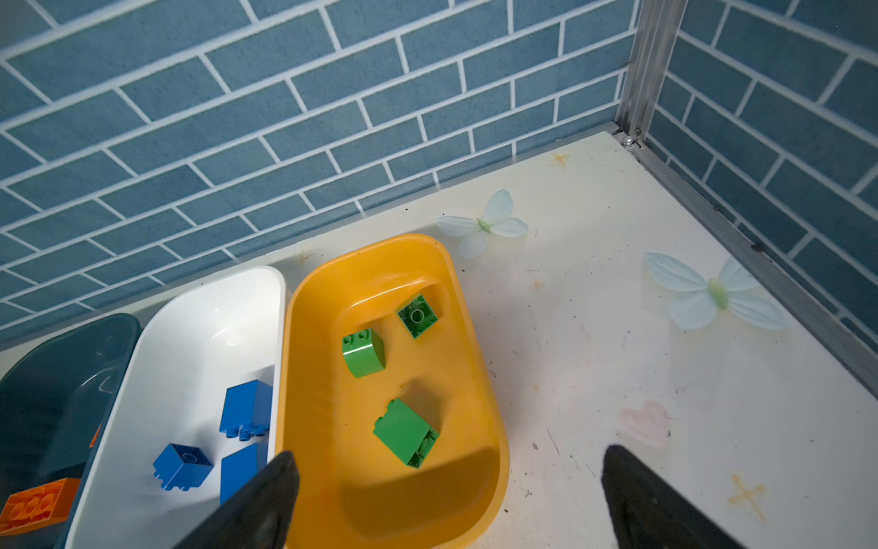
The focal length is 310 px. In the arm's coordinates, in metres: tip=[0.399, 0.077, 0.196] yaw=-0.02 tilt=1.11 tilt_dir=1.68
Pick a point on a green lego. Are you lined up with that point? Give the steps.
Green lego: at (404, 431)
Going straight down, the gripper lands at: (490, 493)
Gap right in the image ~ -0.069 m
Gap up in the image ~ 0.043 m
Image right, in the arm's axes = (cos(yaw), sin(yaw)) = (cos(-0.02), sin(-0.02)) = (1.000, -0.020)
Image up, in the arm's axes = (-sin(yaw), cos(yaw)) = (0.020, 1.000)
Move = gap right * image right + gap up * image up = -0.069 * (1.000, -0.020) + 0.043 * (0.020, 1.000) = (-0.068, 0.044) m
Goal = tip + move = (0.399, 0.077) + (-0.068, 0.044) = (0.331, 0.121) m
Length of the move = sqrt((-0.068)**2 + 0.044**2) = 0.081 m
Lined up (within 0.02 m)? 0.081 >= 0.02, so no
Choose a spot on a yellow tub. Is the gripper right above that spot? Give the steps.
Yellow tub: at (370, 502)
Going straight down, the gripper lands at: (490, 493)
Gap right in the image ~ -0.107 m
Gap up in the image ~ 0.000 m
Image right, in the arm's axes = (cos(yaw), sin(yaw)) = (cos(-0.02), sin(-0.02)) = (1.000, -0.020)
Image up, in the arm's axes = (-sin(yaw), cos(yaw)) = (0.020, 1.000)
Move = gap right * image right + gap up * image up = -0.107 * (1.000, -0.020) + 0.000 * (0.020, 1.000) = (-0.107, 0.002) m
Goal = tip + move = (0.399, 0.077) + (-0.107, 0.002) = (0.292, 0.079) m
Length of the move = sqrt((-0.107)**2 + 0.002**2) = 0.107 m
Lined up (within 0.02 m)? 0.107 >= 0.02, so no
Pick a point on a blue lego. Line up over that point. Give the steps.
Blue lego: at (184, 465)
Going straight down, the gripper lands at: (490, 493)
Gap right in the image ~ -0.273 m
Gap up in the image ~ 0.026 m
Image right, in the arm's axes = (cos(yaw), sin(yaw)) = (cos(-0.02), sin(-0.02)) = (1.000, -0.020)
Image up, in the arm's axes = (-sin(yaw), cos(yaw)) = (0.020, 1.000)
Move = gap right * image right + gap up * image up = -0.273 * (1.000, -0.020) + 0.026 * (0.020, 1.000) = (-0.272, 0.031) m
Goal = tip + move = (0.399, 0.077) + (-0.272, 0.031) = (0.127, 0.108) m
Length of the move = sqrt((-0.272)**2 + 0.031**2) = 0.274 m
Lined up already (within 0.02 m)? 0.274 >= 0.02, so no
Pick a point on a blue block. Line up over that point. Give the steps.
Blue block: at (248, 460)
Going straight down, the gripper lands at: (490, 493)
Gap right in the image ~ -0.207 m
Gap up in the image ~ 0.028 m
Image right, in the arm's axes = (cos(yaw), sin(yaw)) = (cos(-0.02), sin(-0.02)) = (1.000, -0.020)
Image up, in the arm's axes = (-sin(yaw), cos(yaw)) = (0.020, 1.000)
Move = gap right * image right + gap up * image up = -0.207 * (1.000, -0.020) + 0.028 * (0.020, 1.000) = (-0.206, 0.032) m
Goal = tip + move = (0.399, 0.077) + (-0.206, 0.032) = (0.193, 0.109) m
Length of the move = sqrt((-0.206)**2 + 0.032**2) = 0.208 m
Lined up already (within 0.02 m)? 0.208 >= 0.02, so no
